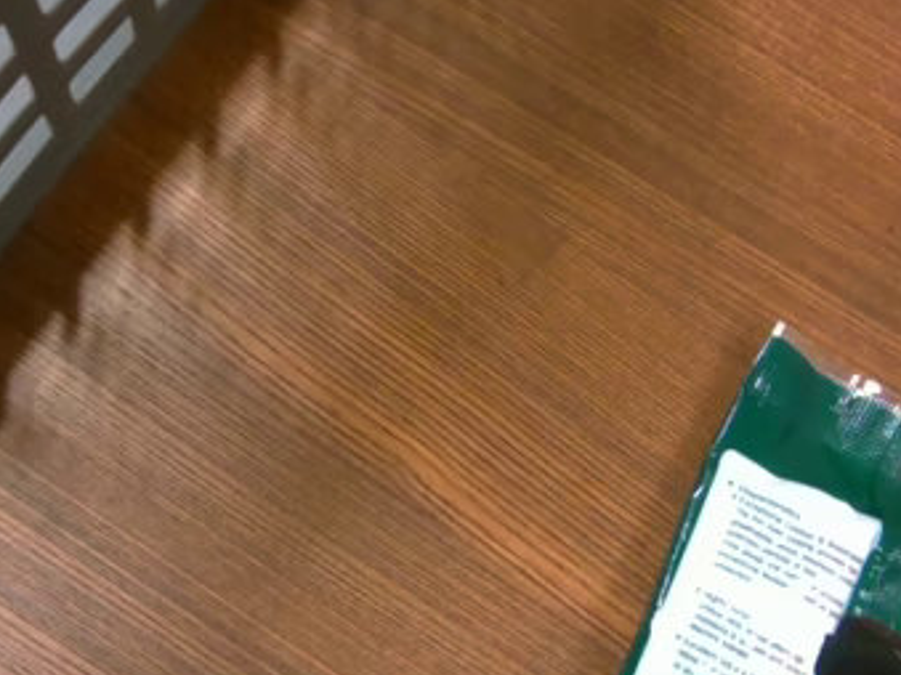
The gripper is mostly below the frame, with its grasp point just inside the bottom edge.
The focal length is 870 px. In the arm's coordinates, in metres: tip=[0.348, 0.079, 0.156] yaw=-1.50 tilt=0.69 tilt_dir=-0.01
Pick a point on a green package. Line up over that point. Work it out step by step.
Green package: pixel (862, 514)
Where the gripper would land: (332, 604)
Error right in the picture ≈ 0.162 m
Error up in the picture ≈ 0.030 m
Picture right, in the arm's axes = (cos(yaw), sin(yaw)) = (cos(-1.50), sin(-1.50)) = (0.071, -0.997)
Picture up, in the arm's axes = (-sin(yaw), cos(yaw)) = (0.997, 0.071)
Move = error right · picture right + error up · picture up = 0.162 · (0.071, -0.997) + 0.030 · (0.997, 0.071) = (0.041, -0.159) m
New position = tip + move = (0.348, 0.079) + (0.041, -0.159) = (0.389, -0.080) m
Distance to move = √(0.041² + (-0.159)²) = 0.164 m
Lined up before moving (within 0.02 m)? 0.164 ≥ 0.02, so no
